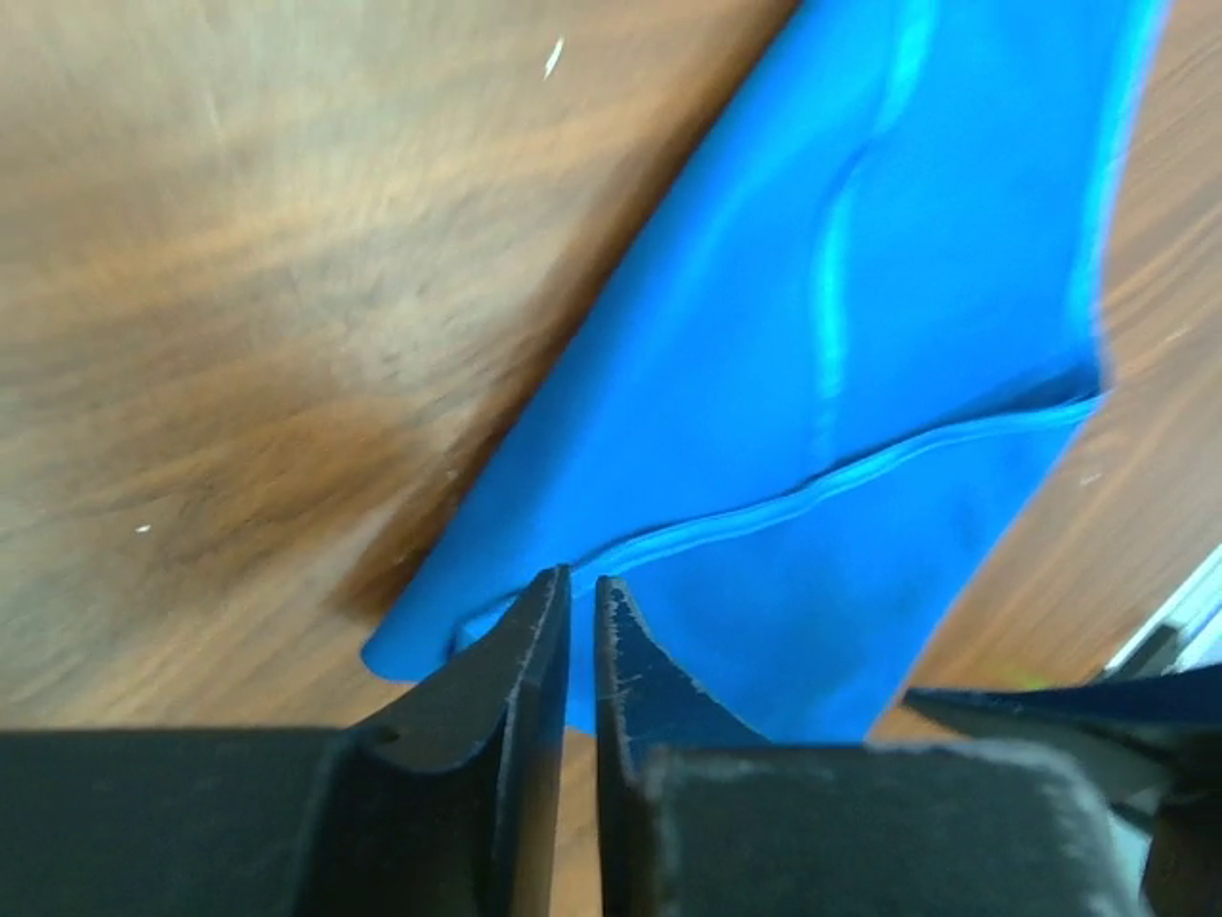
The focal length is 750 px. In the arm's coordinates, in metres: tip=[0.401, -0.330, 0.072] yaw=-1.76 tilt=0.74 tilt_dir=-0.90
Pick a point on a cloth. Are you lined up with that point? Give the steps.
Cloth: at (833, 367)
Spot straight below the gripper: (506, 525)
Error right in the image ≈ 0.123 m
Error up in the image ≈ 0.026 m
Image right, in the arm's axes = (cos(yaw), sin(yaw)) = (cos(-1.76), sin(-1.76)) = (-0.188, -0.982)
Image up, in the arm's axes = (-sin(yaw), cos(yaw)) = (0.982, -0.188)
Move = error right × image right + error up × image up = 0.123 × (-0.188, -0.982) + 0.026 × (0.982, -0.188) = (0.002, -0.126) m
Goal = tip + move = (0.401, -0.330) + (0.002, -0.126) = (0.403, -0.456) m
Distance to move = √(0.002² + (-0.126)²) = 0.126 m
Lined up (within 0.02 m)? 0.126 ≥ 0.02, so no
